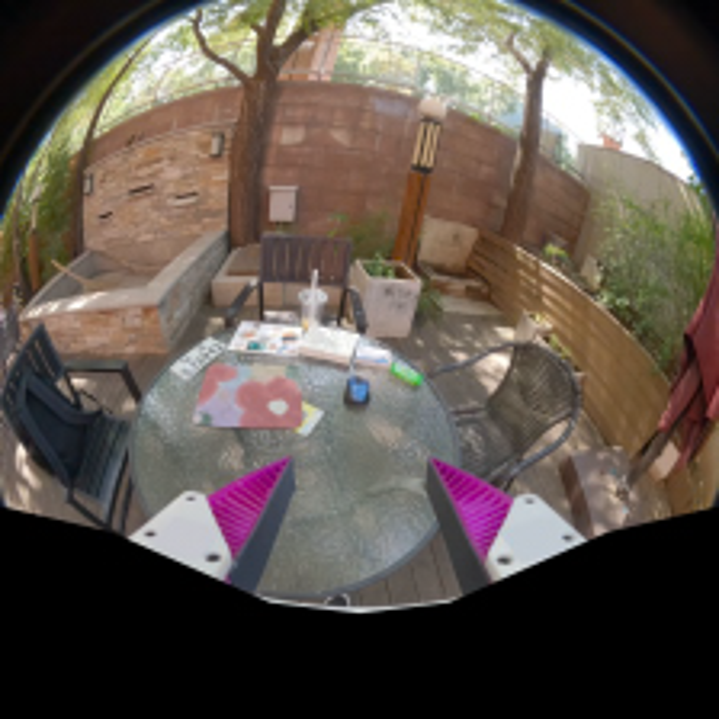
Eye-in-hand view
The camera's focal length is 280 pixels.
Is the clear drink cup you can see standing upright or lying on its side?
The clear cup is standing upright.
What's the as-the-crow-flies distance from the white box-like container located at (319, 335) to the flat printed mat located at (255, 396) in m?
0.28
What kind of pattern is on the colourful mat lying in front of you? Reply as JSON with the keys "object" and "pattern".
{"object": "mat", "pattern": "large flowers"}
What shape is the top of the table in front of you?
The tabletop is round.
